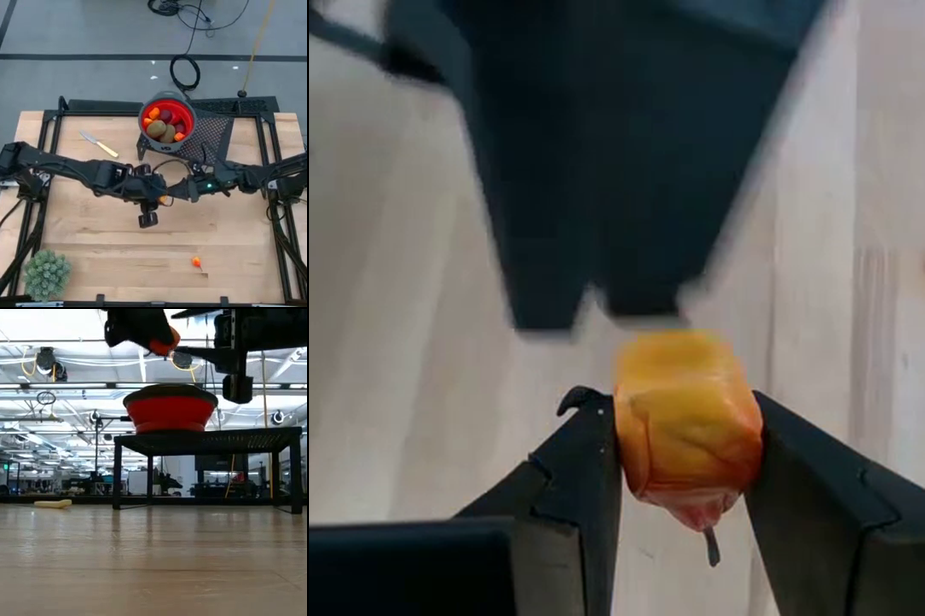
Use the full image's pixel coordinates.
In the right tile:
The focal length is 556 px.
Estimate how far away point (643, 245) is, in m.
0.064
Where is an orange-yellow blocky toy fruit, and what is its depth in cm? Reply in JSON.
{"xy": [684, 420], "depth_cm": 8.1}
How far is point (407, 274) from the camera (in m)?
0.318
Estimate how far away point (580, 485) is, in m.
0.068
